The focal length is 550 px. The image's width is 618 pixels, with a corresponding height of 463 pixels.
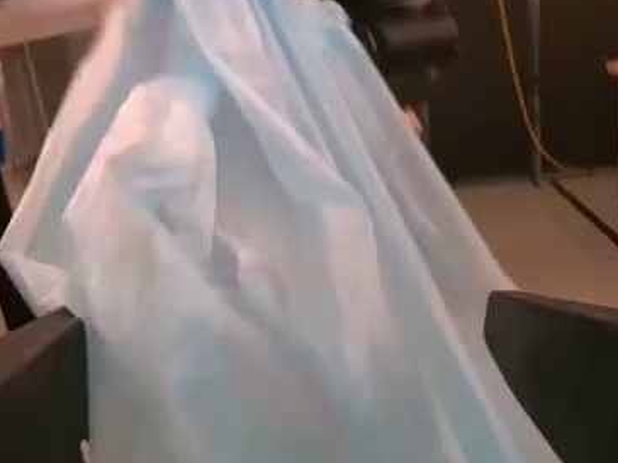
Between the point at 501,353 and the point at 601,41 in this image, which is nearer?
the point at 501,353

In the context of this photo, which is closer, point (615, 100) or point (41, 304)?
point (41, 304)

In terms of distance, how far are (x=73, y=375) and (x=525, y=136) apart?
478.8cm

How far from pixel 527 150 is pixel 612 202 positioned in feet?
2.603

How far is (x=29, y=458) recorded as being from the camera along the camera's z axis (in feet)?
0.239

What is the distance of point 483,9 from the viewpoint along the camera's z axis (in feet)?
13.880

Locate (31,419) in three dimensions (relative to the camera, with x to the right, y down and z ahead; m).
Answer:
(-0.039, 0.027, 0.073)

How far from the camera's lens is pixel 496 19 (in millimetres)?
4233

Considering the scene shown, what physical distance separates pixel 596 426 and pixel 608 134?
484.1cm

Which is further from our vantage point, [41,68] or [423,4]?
[41,68]

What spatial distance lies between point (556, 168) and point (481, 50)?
1.105 m

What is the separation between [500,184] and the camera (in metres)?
4.678

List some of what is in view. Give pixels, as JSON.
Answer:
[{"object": "bag", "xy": [260, 250]}]

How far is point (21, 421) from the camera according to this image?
7.0cm

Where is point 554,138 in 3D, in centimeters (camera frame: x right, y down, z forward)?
(186.7, -72.4, 444.8)

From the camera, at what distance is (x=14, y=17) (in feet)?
15.175

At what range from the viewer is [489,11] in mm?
4223

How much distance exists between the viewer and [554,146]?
14.665 ft
